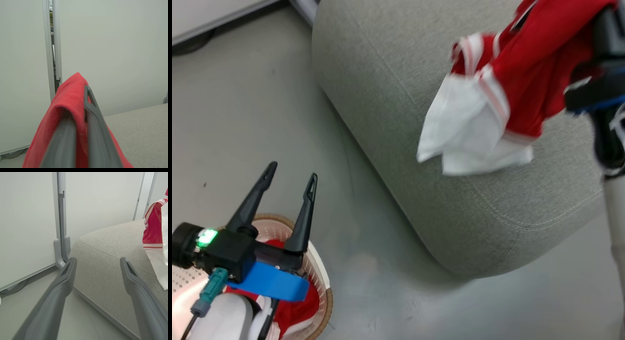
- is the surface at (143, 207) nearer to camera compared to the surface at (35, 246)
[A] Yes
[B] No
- [B]
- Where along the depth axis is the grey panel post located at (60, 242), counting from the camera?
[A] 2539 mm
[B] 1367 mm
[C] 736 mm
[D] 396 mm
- [C]
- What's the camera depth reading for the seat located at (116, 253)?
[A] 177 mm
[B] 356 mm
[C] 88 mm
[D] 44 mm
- [B]
